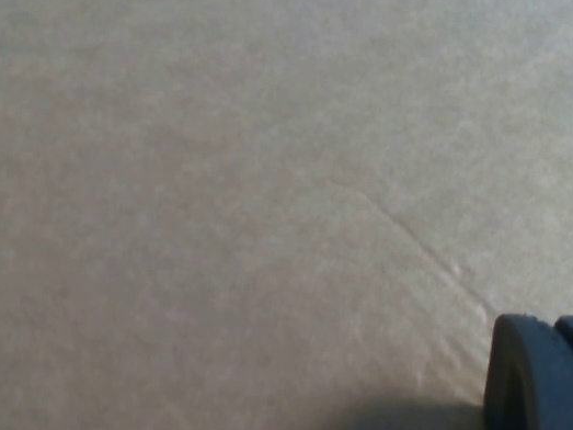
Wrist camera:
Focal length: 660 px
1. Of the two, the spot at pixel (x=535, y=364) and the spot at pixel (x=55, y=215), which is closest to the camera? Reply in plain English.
The closer one is the spot at pixel (x=535, y=364).
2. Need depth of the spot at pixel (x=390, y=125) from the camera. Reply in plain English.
Close to 15.9 centimeters.
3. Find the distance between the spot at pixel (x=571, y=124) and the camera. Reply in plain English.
Maybe 16.3 centimeters.
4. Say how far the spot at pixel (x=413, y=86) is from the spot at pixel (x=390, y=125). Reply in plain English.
Somewhere around 1.5 centimeters.
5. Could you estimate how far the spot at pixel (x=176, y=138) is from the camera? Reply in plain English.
Somewhere near 15.4 centimeters.
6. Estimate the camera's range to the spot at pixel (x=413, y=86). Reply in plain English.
Depth: 16.7 centimeters.
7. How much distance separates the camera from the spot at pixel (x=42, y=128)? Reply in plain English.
The depth is 15.3 centimeters.
